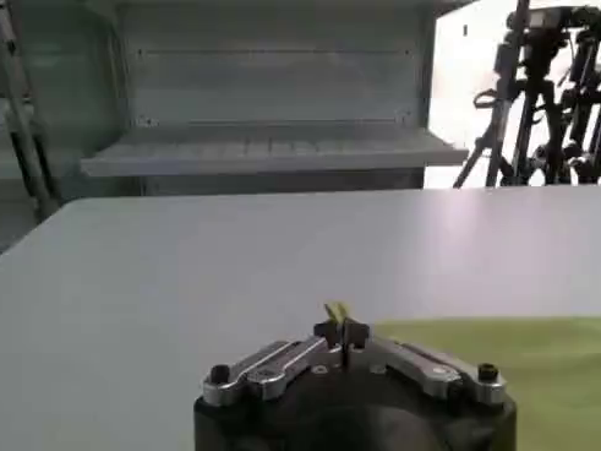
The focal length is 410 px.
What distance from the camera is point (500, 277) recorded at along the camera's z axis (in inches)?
13.11

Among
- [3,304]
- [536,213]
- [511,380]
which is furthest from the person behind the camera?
[536,213]

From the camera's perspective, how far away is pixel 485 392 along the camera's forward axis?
125 mm

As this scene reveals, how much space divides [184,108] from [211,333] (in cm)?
108.5

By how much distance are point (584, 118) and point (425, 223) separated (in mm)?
967

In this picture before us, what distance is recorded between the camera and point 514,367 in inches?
9.45

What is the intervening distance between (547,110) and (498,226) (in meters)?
0.80

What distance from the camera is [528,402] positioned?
0.708ft

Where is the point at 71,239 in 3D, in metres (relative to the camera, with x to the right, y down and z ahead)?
(-0.229, 0.014, 0.413)

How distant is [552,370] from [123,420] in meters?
0.25

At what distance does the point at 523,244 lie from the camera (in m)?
0.39

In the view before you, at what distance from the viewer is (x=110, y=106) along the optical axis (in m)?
1.14

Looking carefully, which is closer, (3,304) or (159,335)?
(159,335)

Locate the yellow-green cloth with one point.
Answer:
[337, 315]

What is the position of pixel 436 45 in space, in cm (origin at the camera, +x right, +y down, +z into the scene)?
(41.9, -55.1, 122.7)

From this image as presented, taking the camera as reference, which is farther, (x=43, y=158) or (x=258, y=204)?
(x=43, y=158)

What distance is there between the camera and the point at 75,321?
290mm

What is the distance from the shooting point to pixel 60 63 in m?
0.89
